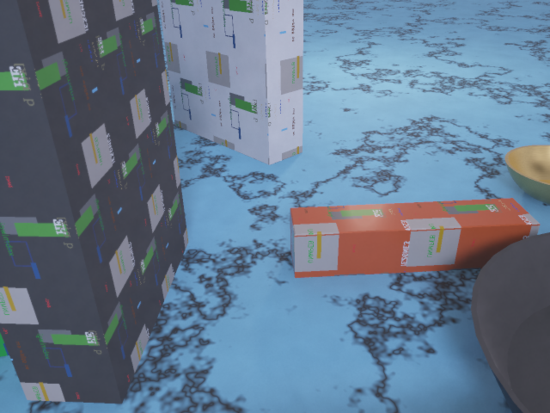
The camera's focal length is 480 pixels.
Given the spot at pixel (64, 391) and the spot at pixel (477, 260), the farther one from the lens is the spot at pixel (477, 260).
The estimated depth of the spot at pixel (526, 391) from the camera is 267mm.
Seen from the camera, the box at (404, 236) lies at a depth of 355mm.
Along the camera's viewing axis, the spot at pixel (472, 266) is 372mm out.
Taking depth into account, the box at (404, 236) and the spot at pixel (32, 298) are 249mm apart.
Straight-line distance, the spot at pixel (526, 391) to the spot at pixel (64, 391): 259mm.
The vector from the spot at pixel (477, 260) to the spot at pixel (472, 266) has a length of 6mm.
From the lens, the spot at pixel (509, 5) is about 1859mm away.
